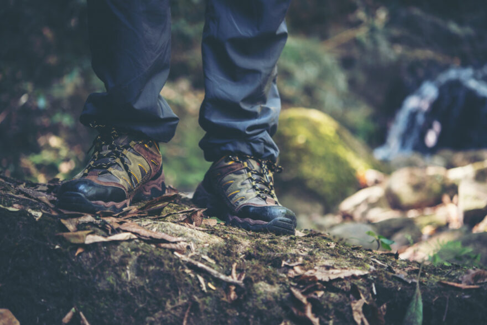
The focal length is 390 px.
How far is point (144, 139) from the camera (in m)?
0.988
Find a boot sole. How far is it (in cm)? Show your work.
Position in the image: (113, 206)
Endpoints: (57, 206), (165, 190)
Span in pixels = √((165 − 57)² + (206 − 190)²) = 109 px
Actual span ≈ 23.2 cm
Depth = focal length × actual span / span in pixels = 390 × 23.2 / 109 = 83.0 cm
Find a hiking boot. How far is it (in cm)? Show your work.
Position in the image: (115, 174)
Endpoints: (58, 205), (159, 151)
Span in pixels = √((159 − 58)² + (205 − 151)²) = 115 px
Actual span ≈ 27.0 cm
Depth = focal length × actual span / span in pixels = 390 × 27.0 / 115 = 91.6 cm
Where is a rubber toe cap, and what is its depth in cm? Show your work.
Position in the image: (93, 190)
Endpoints: (60, 186), (126, 196)
Span in pixels = √((126 − 60)² + (196 − 186)²) = 67 px
Actual span ≈ 14.0 cm
Depth = focal length × actual span / span in pixels = 390 × 14.0 / 67 = 81.5 cm
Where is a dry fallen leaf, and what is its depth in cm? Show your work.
Position in the image: (330, 273)
Endpoints: (300, 276), (368, 272)
Span in pixels = √((368 − 300)² + (276 − 272)²) = 68 px
Actual span ≈ 12.8 cm
Depth = focal length × actual span / span in pixels = 390 × 12.8 / 68 = 73.4 cm
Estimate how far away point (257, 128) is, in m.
1.028
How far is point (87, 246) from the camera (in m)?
0.687
